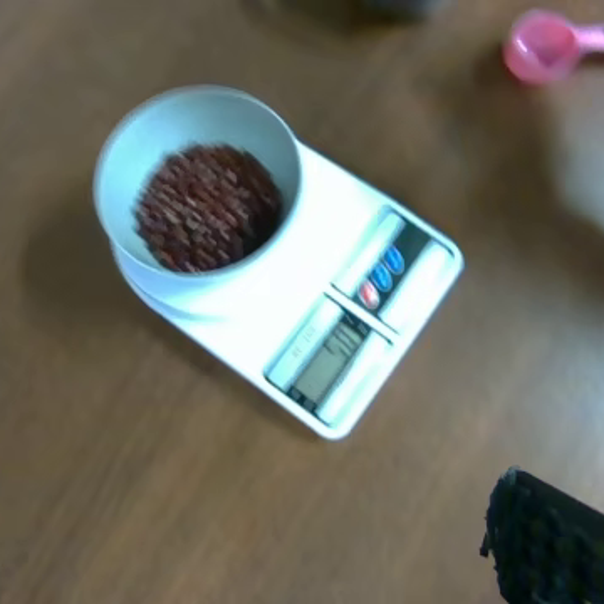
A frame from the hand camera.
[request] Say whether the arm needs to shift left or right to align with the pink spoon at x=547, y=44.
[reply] The answer is right.
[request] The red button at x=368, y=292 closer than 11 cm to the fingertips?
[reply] no
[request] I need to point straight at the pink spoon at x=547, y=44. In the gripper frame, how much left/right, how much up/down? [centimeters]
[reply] Shift 22.4 cm to the right and 6.8 cm up.
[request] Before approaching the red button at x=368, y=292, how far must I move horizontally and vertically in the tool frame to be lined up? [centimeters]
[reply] To line the gripper up with the red button at x=368, y=292 in its own frame, it should move 8.0 cm to the right and 7.7 cm down.
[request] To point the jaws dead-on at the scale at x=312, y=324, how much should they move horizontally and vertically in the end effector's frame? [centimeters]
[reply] To line the gripper up with the scale at x=312, y=324 in its own frame, it should move 4.4 cm to the right and 9.4 cm down.
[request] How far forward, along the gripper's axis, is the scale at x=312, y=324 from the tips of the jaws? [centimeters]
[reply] I'd say 23.6 cm.
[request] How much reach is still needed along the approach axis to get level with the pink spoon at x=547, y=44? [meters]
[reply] Something like 0.371 m.
